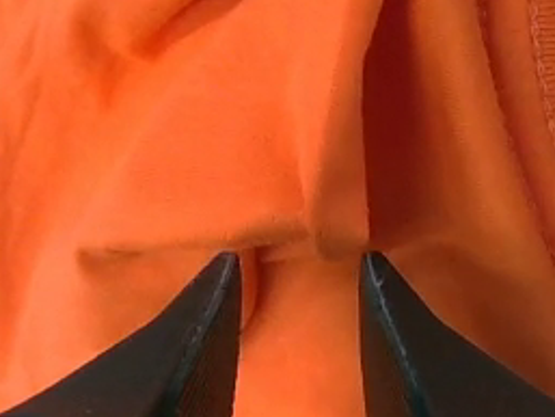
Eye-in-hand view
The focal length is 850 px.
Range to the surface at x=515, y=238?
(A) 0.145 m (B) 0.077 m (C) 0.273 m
A
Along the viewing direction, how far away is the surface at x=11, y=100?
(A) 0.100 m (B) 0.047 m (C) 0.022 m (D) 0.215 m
D
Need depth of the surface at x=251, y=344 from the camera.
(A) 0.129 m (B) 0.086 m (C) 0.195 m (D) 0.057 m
C
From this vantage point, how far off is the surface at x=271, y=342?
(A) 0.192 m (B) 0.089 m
A
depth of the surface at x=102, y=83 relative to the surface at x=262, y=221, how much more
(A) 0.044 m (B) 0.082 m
A
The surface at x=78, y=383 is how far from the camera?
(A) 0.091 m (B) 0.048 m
A
